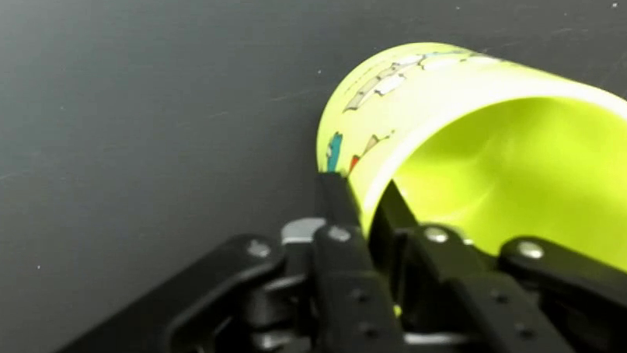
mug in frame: yep
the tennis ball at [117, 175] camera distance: not in this picture
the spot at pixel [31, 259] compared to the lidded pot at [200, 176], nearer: can't see any lidded pot
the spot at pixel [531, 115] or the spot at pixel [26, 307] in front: the spot at pixel [531, 115]
